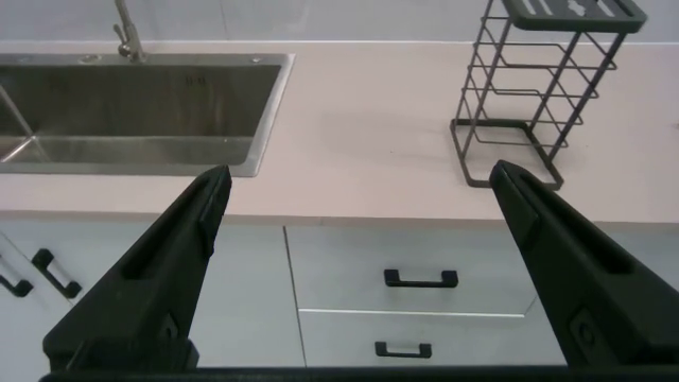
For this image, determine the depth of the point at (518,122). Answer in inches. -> 19.7
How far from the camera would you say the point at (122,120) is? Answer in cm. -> 74.2
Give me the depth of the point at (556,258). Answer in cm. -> 9.3
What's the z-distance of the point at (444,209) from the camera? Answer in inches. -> 14.9
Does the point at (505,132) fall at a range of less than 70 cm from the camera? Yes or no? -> yes
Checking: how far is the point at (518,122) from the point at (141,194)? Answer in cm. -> 51.0
